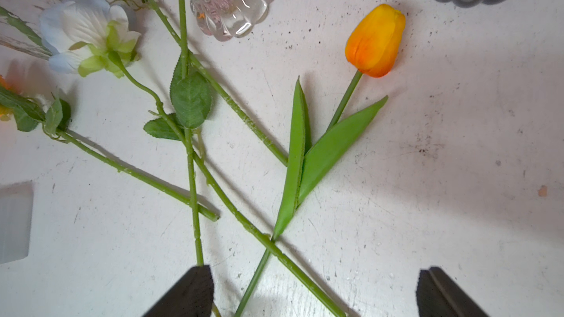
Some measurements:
Please tell me if, in the camera image, the end effector must shift up or down to be aimed at the white-blue rose at x=86, y=31. Reply in plain English.
Going by the hand-eye camera, the hand must shift toward the white-blue rose at x=86, y=31 up.

How far forward of the tool tip is the long stem at x=67, y=135, along the tool axis? Reply in plain English.
Looking down the gripper's axis, the fingertips are behind the long stem at x=67, y=135 by 20.9 centimeters.

How much do the fingers need to go left or right to get in line with the white-blue rose at x=86, y=31? Reply in plain English.
Measured left/right from the fingertips, the white-blue rose at x=86, y=31 sits 22.6 centimeters to the left.

What move in the plane at right angles to the fingers makes the tool tip face the orange tulip at x=373, y=44 head-on? Reply in plain English.
The planar move that aligns the end effector with the orange tulip at x=373, y=44 is 3.4 centimeters to the right and 5.9 centimeters up.

Along the approach direction, how far must the gripper still advance to reach the orange tulip at x=373, y=44? Reply in plain English.
Only counting the approach direction, the orange tulip at x=373, y=44 is forward of the fingertip plane by 11.8 centimeters.

left shift needed to align gripper with the long stem at x=67, y=135? (yes/no)
Yes

